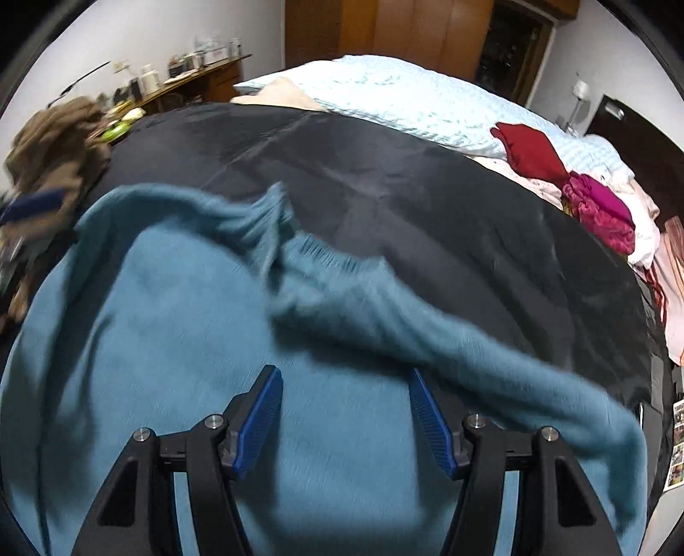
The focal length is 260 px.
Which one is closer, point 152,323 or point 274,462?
point 274,462

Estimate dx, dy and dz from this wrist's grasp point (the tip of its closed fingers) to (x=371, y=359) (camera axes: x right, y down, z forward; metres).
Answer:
(0.011, -0.009, -0.008)

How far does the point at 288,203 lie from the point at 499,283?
165 millimetres

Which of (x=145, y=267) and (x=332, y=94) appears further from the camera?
(x=332, y=94)

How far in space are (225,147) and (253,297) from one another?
214 mm

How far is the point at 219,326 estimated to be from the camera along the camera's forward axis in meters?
0.13

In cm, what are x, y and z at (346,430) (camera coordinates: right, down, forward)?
(0.0, 5.6, 10.5)

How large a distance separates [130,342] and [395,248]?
18.0 cm

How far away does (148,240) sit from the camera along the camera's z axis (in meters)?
0.15

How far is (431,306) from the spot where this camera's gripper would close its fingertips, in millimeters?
63

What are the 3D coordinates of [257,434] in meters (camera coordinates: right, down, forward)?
(-0.030, 0.046, 0.078)

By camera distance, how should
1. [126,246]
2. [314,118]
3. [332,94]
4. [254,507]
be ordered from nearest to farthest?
[254,507] → [126,246] → [314,118] → [332,94]

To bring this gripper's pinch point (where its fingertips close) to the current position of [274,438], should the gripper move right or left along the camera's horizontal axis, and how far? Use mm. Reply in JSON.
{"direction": "left", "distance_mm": 32}

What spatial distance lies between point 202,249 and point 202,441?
12.6 cm

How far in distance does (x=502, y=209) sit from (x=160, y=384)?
29.4cm

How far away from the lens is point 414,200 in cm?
19.9

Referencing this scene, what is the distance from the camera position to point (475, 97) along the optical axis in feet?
2.98

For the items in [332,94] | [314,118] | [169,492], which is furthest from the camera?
[332,94]

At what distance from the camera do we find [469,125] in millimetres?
702

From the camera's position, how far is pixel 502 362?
0.09 meters

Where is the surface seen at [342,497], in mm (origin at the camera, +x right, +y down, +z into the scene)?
(-1, 84, 90)

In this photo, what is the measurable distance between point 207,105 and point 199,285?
41.3cm

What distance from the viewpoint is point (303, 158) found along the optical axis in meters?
0.22

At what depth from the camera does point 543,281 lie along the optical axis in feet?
0.55

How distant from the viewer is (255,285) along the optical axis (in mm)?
139

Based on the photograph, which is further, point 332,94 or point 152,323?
point 332,94

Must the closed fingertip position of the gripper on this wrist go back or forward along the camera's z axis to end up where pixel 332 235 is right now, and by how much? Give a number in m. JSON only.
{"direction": "forward", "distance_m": 0.043}
